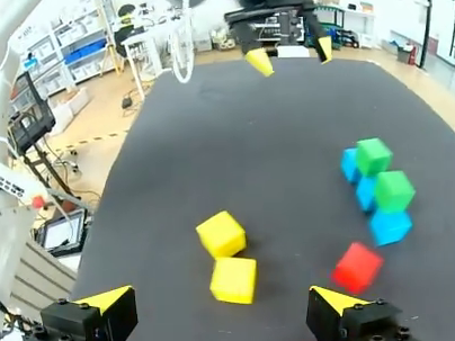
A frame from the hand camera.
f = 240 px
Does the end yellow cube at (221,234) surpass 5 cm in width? No
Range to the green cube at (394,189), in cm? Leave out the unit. 18.0
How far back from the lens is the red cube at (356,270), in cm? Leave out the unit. 16.9
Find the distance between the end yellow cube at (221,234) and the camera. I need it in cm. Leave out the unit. 20.7
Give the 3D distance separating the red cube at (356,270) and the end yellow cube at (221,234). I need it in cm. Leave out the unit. 11.9
